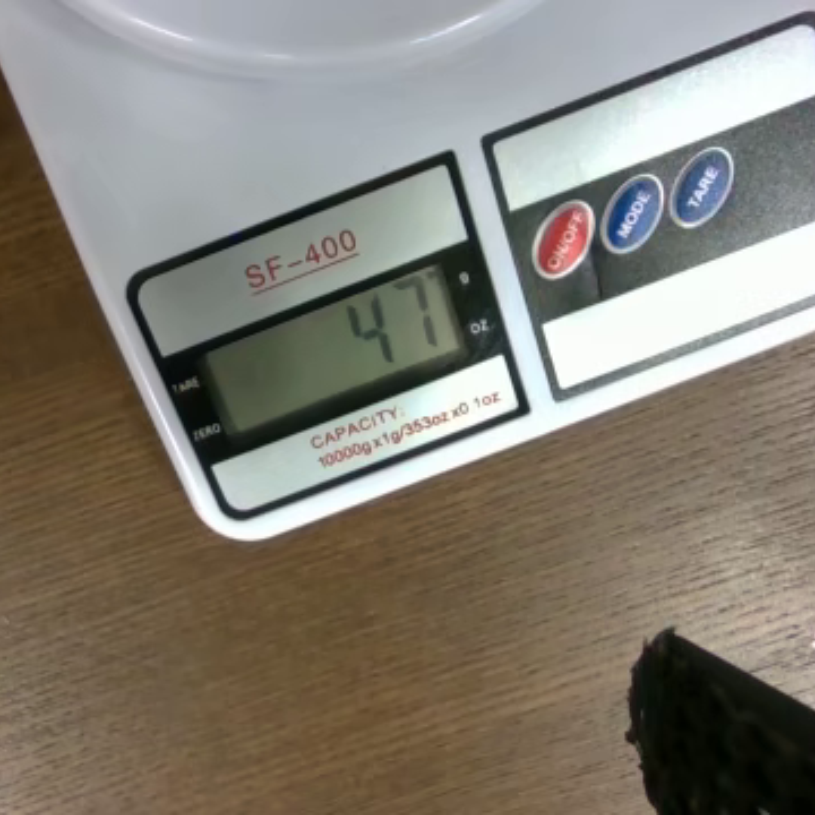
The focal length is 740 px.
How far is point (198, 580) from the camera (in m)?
0.177
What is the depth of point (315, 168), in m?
0.141
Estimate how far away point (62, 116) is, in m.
0.136
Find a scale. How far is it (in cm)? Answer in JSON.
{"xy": [449, 216], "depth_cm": 14.5}
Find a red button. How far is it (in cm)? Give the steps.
Pixel: (564, 234)
Endpoints: (548, 279), (578, 203)
Size in the image = √((578 − 548)² + (279 − 203)²) = 82 px
Actual size ≈ 1.6 cm
Depth = focal length × actual size / size in the image = 740 × 1.6 / 82 = 14.4 cm
